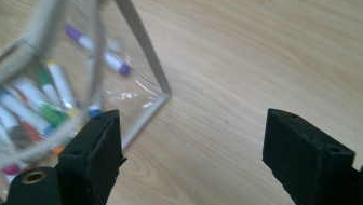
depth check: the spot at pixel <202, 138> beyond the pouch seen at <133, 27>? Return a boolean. True
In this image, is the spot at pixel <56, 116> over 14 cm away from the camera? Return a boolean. True
